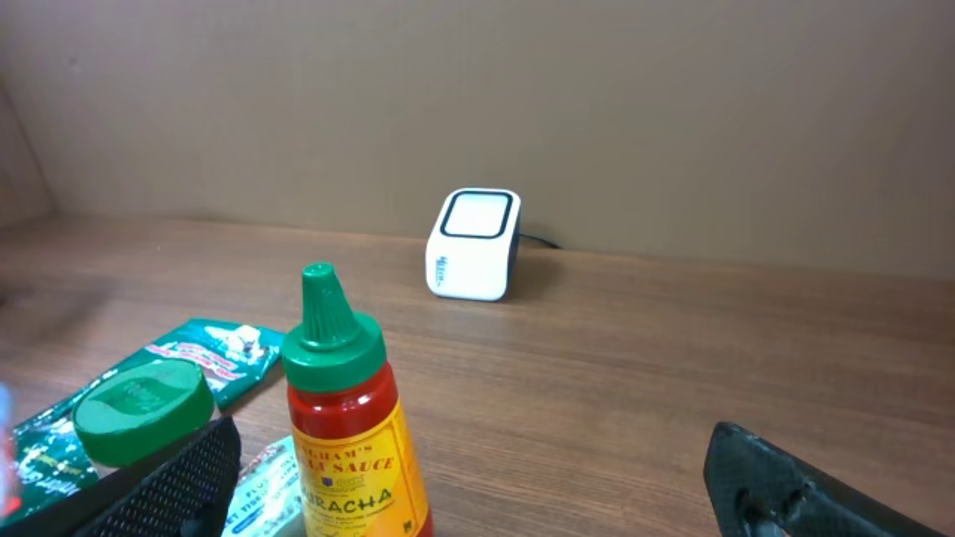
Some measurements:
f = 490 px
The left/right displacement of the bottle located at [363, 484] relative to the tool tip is 1.8 in to the left.
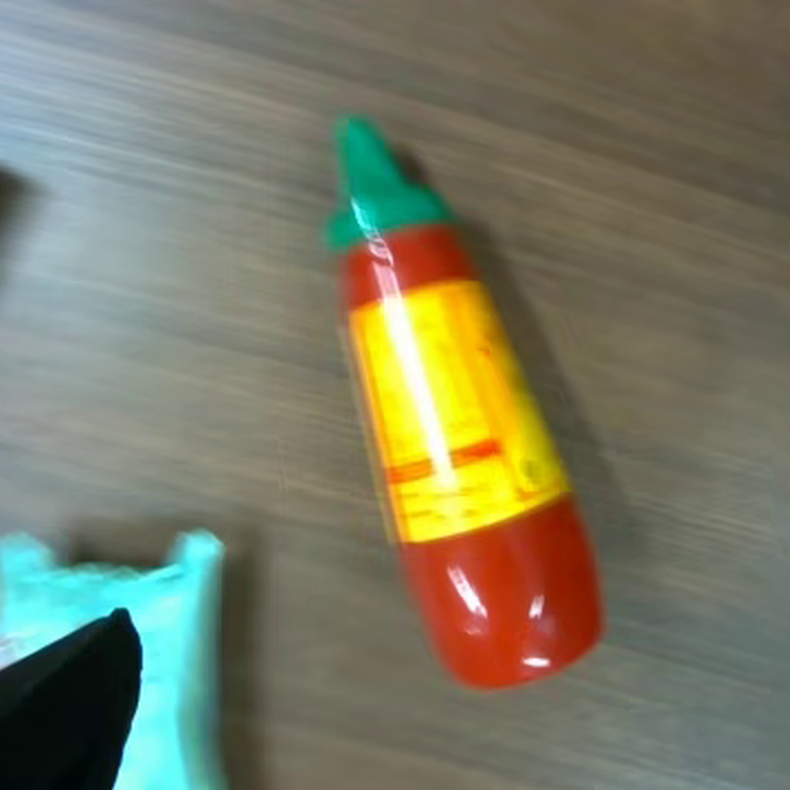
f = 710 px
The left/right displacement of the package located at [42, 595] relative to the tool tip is 5.9 in to the left.
